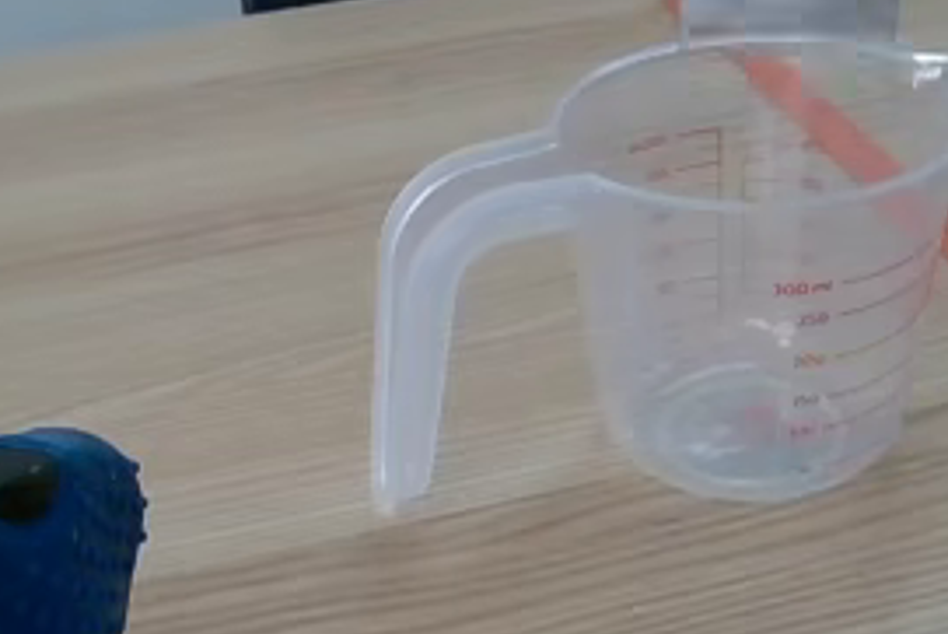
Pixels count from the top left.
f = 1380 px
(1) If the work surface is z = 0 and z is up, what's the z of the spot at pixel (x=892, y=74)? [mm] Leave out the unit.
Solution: 86
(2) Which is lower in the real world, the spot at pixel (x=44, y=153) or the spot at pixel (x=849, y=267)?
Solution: spot at pixel (x=44, y=153)
